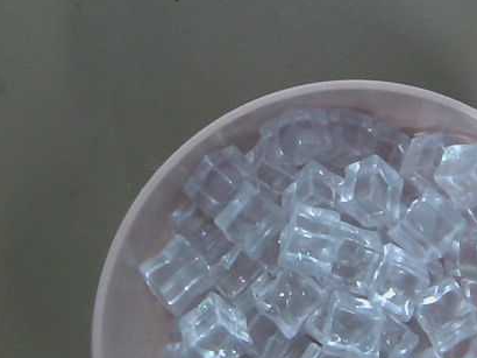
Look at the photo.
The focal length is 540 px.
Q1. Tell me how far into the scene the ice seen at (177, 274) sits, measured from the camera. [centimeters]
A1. Depth: 23.8 centimeters.

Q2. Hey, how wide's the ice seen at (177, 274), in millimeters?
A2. Close to 25 millimeters.

